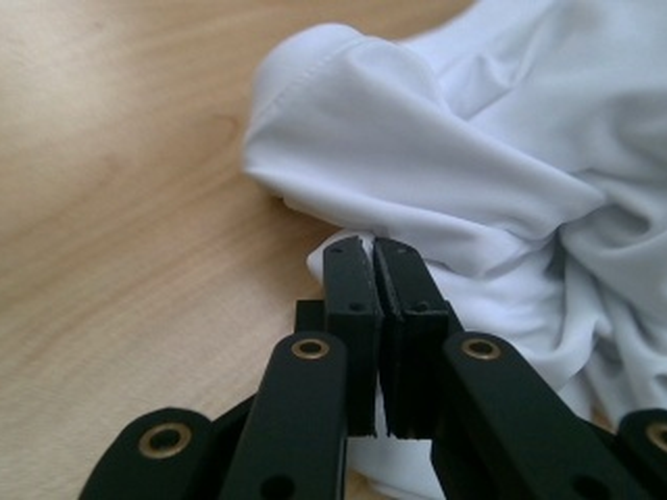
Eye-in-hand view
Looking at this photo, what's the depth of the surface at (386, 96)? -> about 9.6 cm
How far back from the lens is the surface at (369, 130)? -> about 10.0 cm
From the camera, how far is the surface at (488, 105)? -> about 13.5 cm
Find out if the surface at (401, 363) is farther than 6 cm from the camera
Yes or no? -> yes
